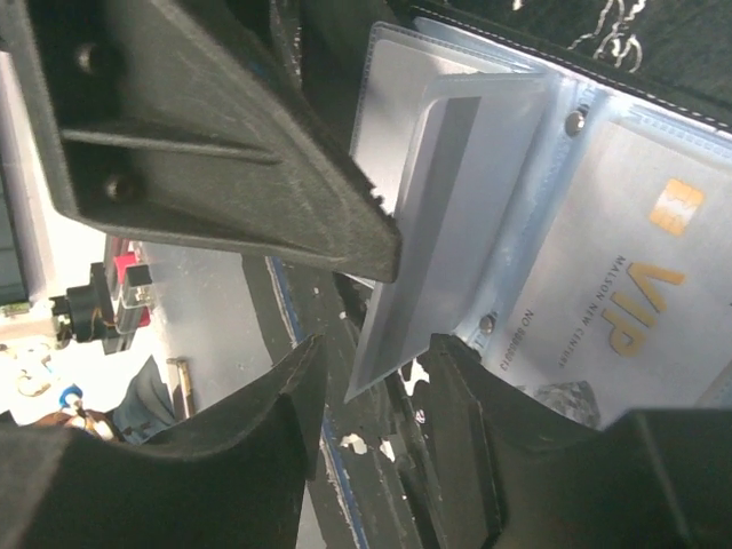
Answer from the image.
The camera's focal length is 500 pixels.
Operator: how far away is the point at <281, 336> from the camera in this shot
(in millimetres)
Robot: About 338 millimetres.
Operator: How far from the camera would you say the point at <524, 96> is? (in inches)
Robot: The point at <524, 96> sits about 5.0 inches away.
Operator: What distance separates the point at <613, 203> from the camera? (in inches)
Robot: Roughly 5.1 inches from the viewpoint.
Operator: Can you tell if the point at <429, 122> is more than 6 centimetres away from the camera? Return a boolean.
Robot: true
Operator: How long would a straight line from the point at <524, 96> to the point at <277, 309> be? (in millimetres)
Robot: Around 242 millimetres, point to point.
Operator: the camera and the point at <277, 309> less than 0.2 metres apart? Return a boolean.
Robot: false
